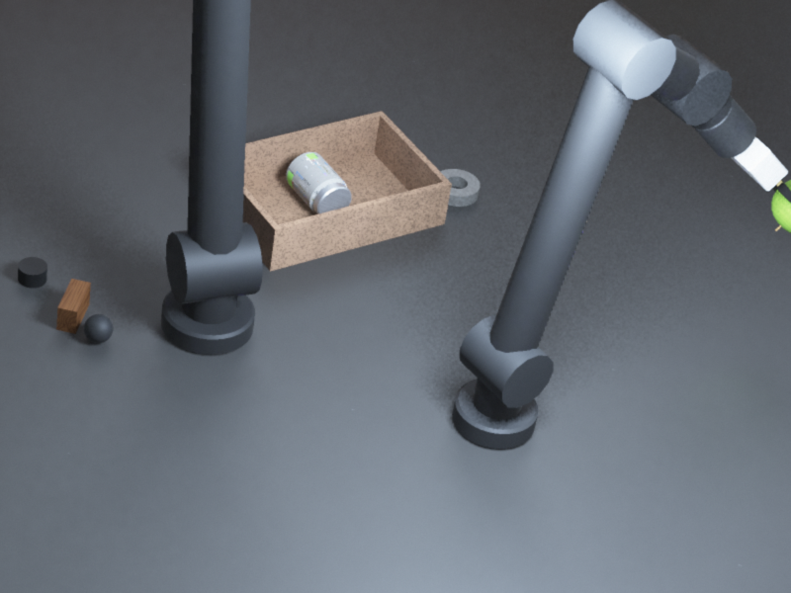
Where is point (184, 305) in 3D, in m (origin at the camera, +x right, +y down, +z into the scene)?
(-0.289, 0.013, 3.247)

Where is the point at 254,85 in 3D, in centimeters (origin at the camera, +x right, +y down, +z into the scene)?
(-22.4, -33.5, 376.7)

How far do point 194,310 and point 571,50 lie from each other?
3.378 feet

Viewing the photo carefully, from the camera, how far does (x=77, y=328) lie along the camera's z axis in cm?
324.5

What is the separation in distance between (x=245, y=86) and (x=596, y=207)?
0.759 meters

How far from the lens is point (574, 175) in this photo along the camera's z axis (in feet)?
9.704

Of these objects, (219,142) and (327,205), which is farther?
(327,205)

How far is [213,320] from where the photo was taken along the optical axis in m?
3.236

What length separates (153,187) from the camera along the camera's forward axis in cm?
352.3

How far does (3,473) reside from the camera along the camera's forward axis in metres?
3.010

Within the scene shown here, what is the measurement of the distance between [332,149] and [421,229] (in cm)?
19.9

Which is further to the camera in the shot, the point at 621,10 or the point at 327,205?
the point at 327,205

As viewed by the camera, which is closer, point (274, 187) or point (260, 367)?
point (260, 367)

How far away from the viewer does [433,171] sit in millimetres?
3519

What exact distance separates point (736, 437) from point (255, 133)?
0.913 m

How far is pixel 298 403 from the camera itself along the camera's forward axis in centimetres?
318.9

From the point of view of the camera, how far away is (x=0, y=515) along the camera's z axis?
2953 millimetres

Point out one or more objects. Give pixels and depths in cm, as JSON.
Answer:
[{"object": "jar", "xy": [317, 184], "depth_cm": 348.0}, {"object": "ball", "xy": [98, 328], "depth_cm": 320.4}]
